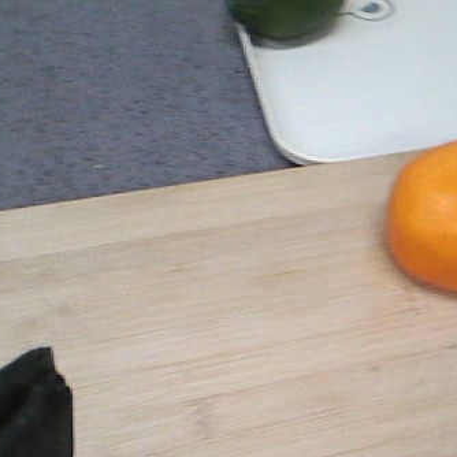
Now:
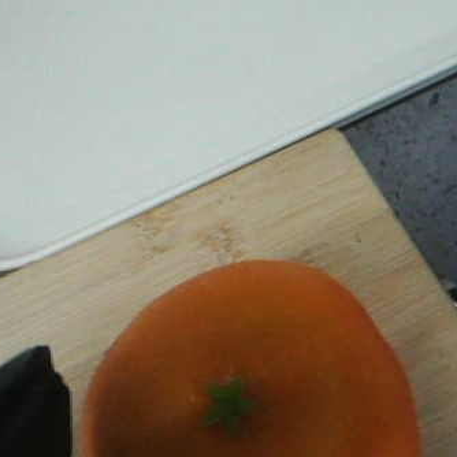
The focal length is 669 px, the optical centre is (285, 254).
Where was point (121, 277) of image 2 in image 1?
[384, 175]
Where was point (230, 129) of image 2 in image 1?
[443, 136]
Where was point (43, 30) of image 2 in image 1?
[345, 79]
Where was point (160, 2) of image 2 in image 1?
[410, 78]
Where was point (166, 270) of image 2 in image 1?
hidden
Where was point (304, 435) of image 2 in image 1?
out of view
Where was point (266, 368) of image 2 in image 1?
out of view
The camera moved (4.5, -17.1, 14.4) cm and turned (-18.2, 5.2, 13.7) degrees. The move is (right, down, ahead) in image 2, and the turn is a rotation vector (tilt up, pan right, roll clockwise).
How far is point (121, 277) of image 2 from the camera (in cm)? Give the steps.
Match in image 1: (384, 175)
Lens distortion: small
Corrected for the turn = (384, 175) rotated by (18.2, -5.2, -13.7) degrees = (279, -70)
Shift in y = -70 − 277 = -347 px
Pixels from centre = -70 − 254 = -324 px
Depth = (focal length × move down − pixels from centre × move ahead) ÷ shift = (669 × (-17.1) − (-324) × 14.4) ÷ (-347) = (-11439.9 − (-4665.6)) ÷ (-347) = -6774.3 ÷ (-347) = 19.5 cm
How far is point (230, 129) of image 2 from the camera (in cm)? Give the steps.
Match in image 1: (443, 136)
Lens distortion: small
Corrected for the turn = (443, 136) rotated by (18.2, -5.2, -13.7) degrees = (333, -131)
Shift in y = -131 − 129 = -260 px
Pixels from centre = -131 − 254 = -385 px
Depth = (focal length × move down − pixels from centre × move ahead) ÷ shift = (669 × (-17.1) − (-385) × 14.4) ÷ (-260) = (-11439.9 − (-5544)) ÷ (-260) = -5895.9 ÷ (-260) = 22.7 cm
